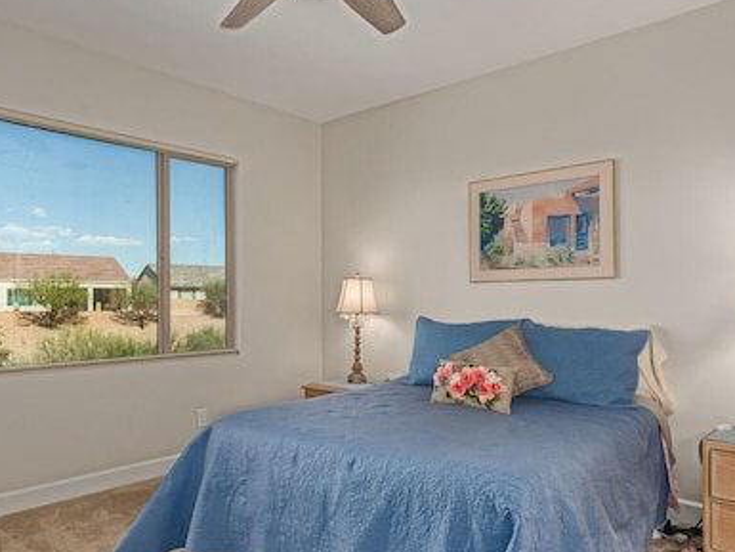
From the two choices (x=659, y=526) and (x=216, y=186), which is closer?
(x=659, y=526)

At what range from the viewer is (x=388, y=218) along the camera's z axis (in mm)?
4668

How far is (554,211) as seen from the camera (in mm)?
3866

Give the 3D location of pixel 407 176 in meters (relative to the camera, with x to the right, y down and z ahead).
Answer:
(0.27, -0.72, 4.57)

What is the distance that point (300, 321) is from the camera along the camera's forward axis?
4899 millimetres

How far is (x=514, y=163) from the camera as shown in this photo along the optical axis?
405 cm

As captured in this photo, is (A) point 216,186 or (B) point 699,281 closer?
(B) point 699,281

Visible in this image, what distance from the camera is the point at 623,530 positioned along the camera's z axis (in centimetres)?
245

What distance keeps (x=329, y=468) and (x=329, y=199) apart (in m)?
3.18

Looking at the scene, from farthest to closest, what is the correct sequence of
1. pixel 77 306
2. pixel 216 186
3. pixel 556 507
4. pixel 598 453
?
pixel 216 186 > pixel 77 306 > pixel 598 453 > pixel 556 507

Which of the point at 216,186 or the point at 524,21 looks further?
the point at 216,186

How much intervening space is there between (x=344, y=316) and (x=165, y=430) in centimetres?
153

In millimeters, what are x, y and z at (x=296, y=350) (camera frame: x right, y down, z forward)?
(-576, 597, 4858)

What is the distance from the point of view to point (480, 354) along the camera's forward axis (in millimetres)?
3283

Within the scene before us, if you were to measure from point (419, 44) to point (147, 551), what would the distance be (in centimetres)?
301

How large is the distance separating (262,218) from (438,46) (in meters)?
1.75

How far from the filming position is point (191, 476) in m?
2.59

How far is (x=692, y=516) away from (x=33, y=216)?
3860 mm

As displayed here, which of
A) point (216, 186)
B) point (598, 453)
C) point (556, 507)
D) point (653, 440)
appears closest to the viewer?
point (556, 507)

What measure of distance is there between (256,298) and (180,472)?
207 cm

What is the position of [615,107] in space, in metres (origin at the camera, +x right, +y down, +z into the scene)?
(1.37, -0.93, 3.68)

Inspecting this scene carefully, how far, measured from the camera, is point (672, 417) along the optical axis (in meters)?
3.39

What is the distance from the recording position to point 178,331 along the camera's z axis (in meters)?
4.09
